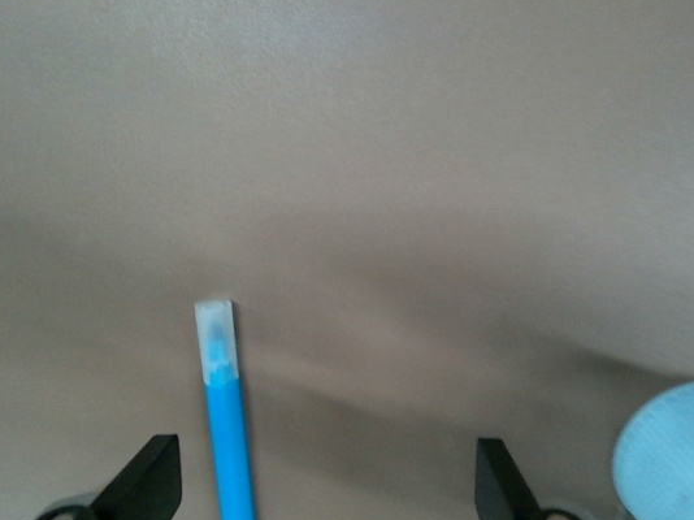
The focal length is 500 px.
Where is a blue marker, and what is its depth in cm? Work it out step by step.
Location: (215, 316)
Edges: (211, 436), (245, 432)
Apparent span = sqrt((245 - 211)^2 + (436 - 432)^2) = 34 px
True span: about 1.5 cm
Distance from the camera = focal length * true span / apparent span = 500 * 1.5 / 34 = 22.1 cm
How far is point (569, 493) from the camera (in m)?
0.231
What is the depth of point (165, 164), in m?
0.207
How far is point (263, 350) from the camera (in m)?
0.224
